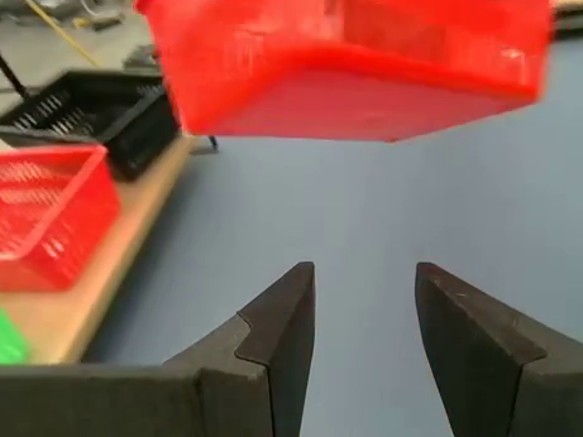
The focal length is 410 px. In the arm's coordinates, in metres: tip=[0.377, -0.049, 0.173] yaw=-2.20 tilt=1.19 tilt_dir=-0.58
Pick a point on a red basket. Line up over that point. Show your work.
Red basket: pixel (18, 206)
Spot straight below the gripper: below the image
Gap right in the image ≈ -0.309 m
Gap up in the image ≈ 0.208 m
Image right, in the arm's axes = (cos(yaw), sin(yaw)) = (cos(-2.20), sin(-2.20)) = (-0.589, -0.808)
Image up, in the arm's axes = (-sin(yaw), cos(yaw)) = (0.808, -0.589)
Move = gap right × image right + gap up × image up = -0.309 × (-0.589, -0.808) + 0.208 × (0.808, -0.589) = (0.350, 0.127) m
Target = tip + move = (0.377, -0.049) + (0.350, 0.127) = (0.727, 0.078) m
Distance to move = √(0.350² + 0.127²) = 0.372 m
Lined up already (within 0.02 m)? 0.372 ≥ 0.02, so no
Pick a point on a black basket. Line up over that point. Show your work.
Black basket: pixel (103, 107)
Spot straight below the gripper: below the image
Gap right in the image ≈ -0.267 m
Gap up in the image ≈ 0.335 m
Image right, in the arm's axes = (cos(yaw), sin(yaw)) = (cos(-2.20), sin(-2.20)) = (-0.589, -0.808)
Image up, in the arm's axes = (-sin(yaw), cos(yaw)) = (0.808, -0.589)
Move = gap right × image right + gap up × image up = -0.267 × (-0.589, -0.808) + 0.335 × (0.808, -0.589) = (0.428, 0.018) m
Target = tip + move = (0.377, -0.049) + (0.428, 0.018) = (0.805, -0.031) m
Distance to move = √(0.428² + 0.018²) = 0.428 m
Lined up already (within 0.02 m)? 0.428 ≥ 0.02, so no
